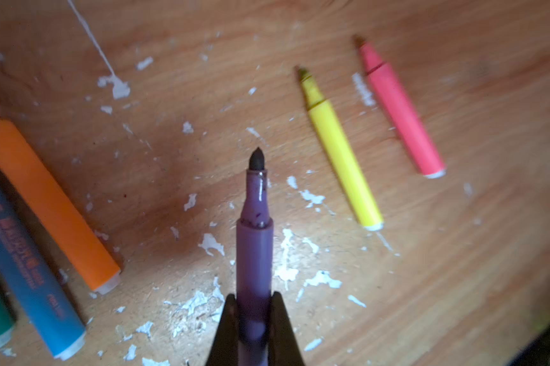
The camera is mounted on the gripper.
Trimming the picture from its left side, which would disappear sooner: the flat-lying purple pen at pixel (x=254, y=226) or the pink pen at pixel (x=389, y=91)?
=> the flat-lying purple pen
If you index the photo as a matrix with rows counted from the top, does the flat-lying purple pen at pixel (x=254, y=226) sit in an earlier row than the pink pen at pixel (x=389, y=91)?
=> no
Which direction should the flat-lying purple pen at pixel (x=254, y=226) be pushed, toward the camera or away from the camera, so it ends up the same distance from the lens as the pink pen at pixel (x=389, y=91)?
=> away from the camera
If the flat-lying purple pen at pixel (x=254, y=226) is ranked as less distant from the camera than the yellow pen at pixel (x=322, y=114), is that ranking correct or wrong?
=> correct
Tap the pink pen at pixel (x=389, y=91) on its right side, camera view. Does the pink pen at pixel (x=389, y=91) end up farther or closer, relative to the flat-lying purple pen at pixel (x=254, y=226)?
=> closer
